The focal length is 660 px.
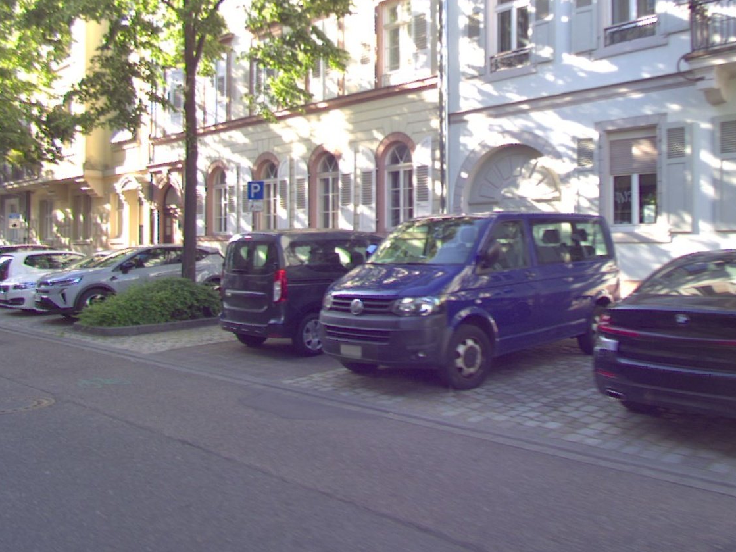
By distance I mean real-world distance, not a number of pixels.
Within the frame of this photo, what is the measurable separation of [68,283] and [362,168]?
7.15 metres

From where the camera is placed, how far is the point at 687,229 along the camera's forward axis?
11002 millimetres

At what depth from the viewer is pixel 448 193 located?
14713mm

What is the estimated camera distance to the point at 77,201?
30062mm

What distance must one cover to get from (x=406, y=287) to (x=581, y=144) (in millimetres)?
7287

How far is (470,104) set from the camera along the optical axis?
1427cm

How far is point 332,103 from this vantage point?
17336 millimetres

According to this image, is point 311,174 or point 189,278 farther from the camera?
point 311,174

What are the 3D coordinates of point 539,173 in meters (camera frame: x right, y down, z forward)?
(3.60, -2.09, 13.39)

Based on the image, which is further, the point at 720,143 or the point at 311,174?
the point at 311,174

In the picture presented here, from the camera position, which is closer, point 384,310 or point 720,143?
point 384,310

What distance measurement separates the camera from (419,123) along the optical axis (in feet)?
50.5

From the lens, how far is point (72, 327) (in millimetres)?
13021

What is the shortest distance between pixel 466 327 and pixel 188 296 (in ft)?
26.3

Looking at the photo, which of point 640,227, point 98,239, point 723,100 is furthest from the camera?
point 98,239

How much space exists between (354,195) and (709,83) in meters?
9.18

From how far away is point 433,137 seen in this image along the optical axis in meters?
15.1

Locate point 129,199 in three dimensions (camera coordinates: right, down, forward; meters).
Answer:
(-9.12, -2.91, 26.00)

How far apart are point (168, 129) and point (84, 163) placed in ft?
17.9

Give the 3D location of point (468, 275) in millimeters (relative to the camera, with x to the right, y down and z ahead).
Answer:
(1065, -9, 6876)

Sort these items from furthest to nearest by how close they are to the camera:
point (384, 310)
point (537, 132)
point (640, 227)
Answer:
point (537, 132) > point (640, 227) > point (384, 310)

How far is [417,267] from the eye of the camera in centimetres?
711

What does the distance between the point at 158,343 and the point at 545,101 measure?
8.50 meters
